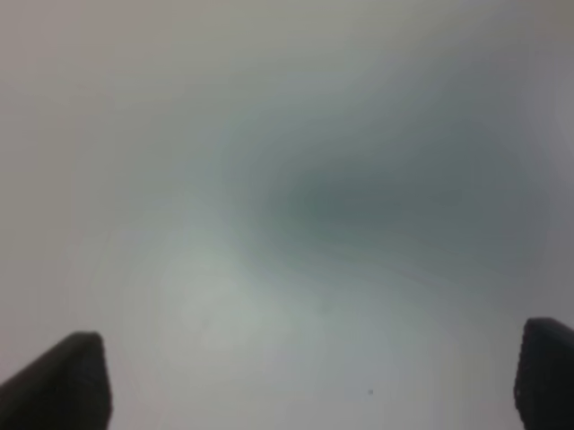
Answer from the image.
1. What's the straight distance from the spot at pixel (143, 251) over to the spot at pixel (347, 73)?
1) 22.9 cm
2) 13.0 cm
2) 13.0 cm
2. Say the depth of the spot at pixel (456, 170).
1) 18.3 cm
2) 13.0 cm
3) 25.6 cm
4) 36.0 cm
3) 25.6 cm
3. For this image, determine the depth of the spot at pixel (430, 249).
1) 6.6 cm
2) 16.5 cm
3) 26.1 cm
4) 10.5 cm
3) 26.1 cm
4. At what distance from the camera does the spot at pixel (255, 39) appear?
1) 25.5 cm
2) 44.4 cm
1) 25.5 cm
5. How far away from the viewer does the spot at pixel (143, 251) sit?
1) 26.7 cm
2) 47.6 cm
1) 26.7 cm
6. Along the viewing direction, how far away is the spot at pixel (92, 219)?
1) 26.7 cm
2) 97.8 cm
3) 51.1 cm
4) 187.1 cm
1) 26.7 cm
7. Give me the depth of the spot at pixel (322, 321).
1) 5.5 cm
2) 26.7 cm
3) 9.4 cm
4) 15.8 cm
2) 26.7 cm
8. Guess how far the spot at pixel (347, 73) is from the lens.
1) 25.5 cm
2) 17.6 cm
1) 25.5 cm
